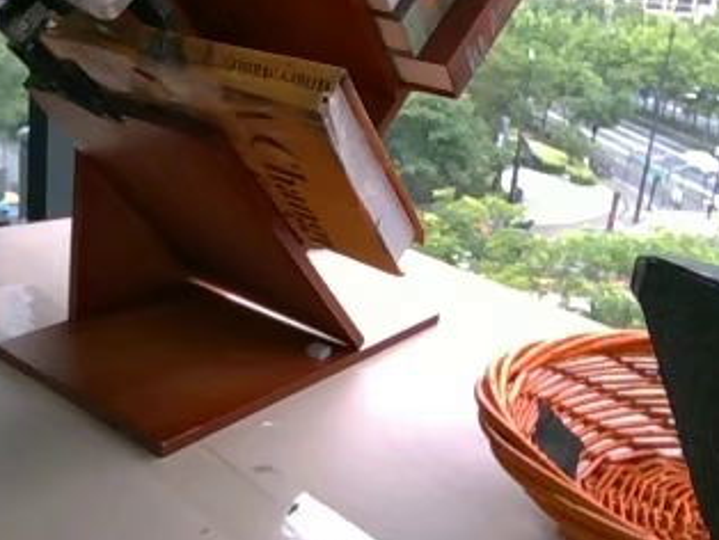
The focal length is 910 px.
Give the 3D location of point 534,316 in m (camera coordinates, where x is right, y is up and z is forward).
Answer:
(0.137, -0.036, 0.760)

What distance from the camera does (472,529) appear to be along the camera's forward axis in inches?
18.29

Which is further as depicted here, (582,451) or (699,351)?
(582,451)

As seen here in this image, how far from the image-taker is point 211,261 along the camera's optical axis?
25.34 inches

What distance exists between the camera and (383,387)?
59.7 cm

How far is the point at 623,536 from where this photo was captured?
14.48 inches

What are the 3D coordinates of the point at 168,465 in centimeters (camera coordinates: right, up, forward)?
(-10.1, -10.2, 47.6)

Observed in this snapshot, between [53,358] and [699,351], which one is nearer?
[699,351]

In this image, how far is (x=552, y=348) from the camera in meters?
0.512

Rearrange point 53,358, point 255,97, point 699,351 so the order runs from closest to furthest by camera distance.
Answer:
point 699,351, point 255,97, point 53,358

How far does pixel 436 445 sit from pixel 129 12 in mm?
293

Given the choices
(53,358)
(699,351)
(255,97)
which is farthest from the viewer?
(53,358)

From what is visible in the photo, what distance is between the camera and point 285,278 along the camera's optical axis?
0.598 meters

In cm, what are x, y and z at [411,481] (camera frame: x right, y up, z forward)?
(2.5, -11.0, 49.7)

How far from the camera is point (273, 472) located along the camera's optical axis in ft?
1.590

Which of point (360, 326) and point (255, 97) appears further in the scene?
point (360, 326)

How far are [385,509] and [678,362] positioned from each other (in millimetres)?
390

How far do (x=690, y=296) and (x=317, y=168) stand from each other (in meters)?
0.376

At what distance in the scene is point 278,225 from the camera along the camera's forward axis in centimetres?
54.1

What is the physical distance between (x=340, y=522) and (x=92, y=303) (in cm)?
26.4

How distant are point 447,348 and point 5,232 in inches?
15.76

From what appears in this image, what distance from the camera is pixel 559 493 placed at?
0.387 meters

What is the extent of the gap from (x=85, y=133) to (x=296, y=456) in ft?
0.753
